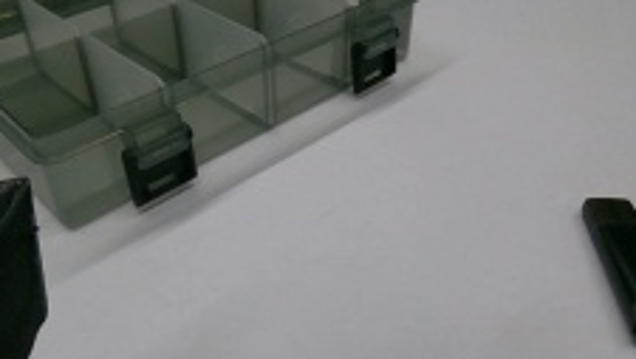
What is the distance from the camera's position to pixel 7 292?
8.1 cm

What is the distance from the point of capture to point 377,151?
0.840 feet

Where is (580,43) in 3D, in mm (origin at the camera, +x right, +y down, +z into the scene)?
(142, -73, 339)

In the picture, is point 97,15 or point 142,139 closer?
point 142,139

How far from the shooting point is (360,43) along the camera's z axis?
0.899ft

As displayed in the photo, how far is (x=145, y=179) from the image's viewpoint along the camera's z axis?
0.723 ft

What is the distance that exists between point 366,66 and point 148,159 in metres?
0.12

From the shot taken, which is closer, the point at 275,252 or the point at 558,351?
the point at 558,351

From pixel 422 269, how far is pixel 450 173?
2.21 inches

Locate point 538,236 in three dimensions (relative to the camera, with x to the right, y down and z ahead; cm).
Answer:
(7.7, 2.0, 21.6)

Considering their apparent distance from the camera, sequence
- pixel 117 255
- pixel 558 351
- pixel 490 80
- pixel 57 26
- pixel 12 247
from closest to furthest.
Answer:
pixel 12 247
pixel 558 351
pixel 117 255
pixel 57 26
pixel 490 80

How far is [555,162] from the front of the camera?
0.822ft

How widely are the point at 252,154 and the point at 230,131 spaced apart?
0.044 ft

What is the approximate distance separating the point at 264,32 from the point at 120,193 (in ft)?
0.44

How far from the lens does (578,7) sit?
1.244ft

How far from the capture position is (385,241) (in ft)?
0.70

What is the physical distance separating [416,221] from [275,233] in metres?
0.05

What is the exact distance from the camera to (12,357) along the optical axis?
8.2 centimetres

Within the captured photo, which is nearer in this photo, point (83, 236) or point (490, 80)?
point (83, 236)

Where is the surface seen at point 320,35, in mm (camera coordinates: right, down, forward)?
(1, -61, 261)

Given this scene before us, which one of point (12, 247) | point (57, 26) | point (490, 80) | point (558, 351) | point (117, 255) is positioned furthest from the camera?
point (490, 80)

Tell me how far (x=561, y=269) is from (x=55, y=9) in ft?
0.86

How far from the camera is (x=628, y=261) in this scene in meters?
0.20
